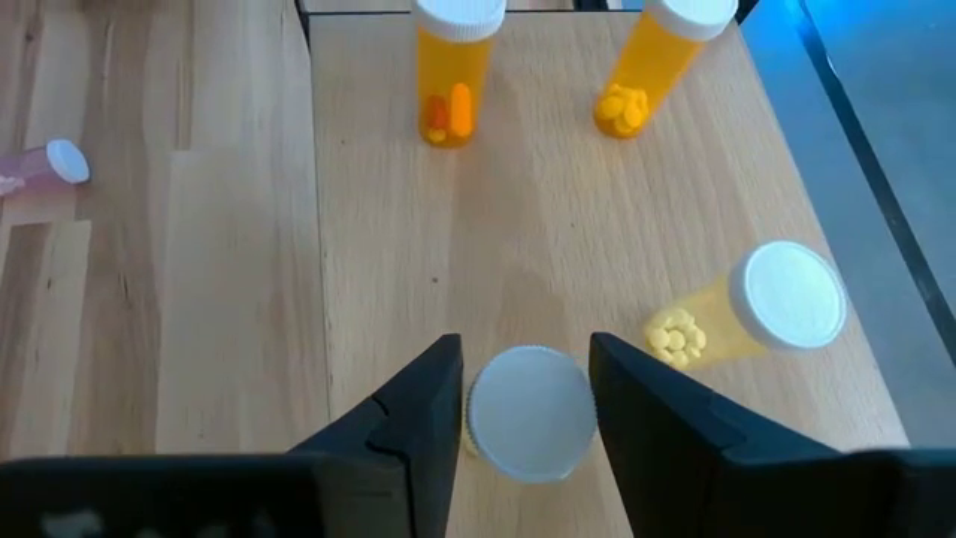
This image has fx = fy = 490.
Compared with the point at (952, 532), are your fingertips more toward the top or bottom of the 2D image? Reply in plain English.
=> The fingertips are closer to the top edge than the point at (952, 532).
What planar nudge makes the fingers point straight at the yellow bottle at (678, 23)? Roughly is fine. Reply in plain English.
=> Go 47 mm to the right and 74 mm up.
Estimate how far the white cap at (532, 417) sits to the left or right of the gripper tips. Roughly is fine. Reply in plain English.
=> Approximately 2 mm to the left.
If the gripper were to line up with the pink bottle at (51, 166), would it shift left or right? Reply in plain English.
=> From what I can see, left.
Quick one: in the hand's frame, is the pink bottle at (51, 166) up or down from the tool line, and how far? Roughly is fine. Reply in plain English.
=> Roughly 13 mm up.
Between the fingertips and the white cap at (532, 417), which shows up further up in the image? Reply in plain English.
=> The fingertips are further up in the image.
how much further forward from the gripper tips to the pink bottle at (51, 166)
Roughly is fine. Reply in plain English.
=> About 193 mm.
